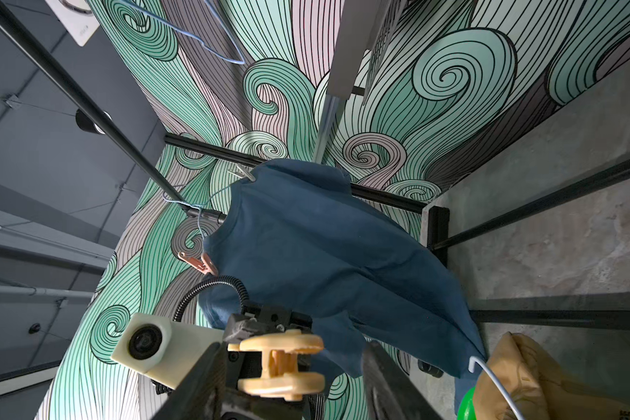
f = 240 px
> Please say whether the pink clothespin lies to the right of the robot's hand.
no
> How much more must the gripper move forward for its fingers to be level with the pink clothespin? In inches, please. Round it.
11 inches
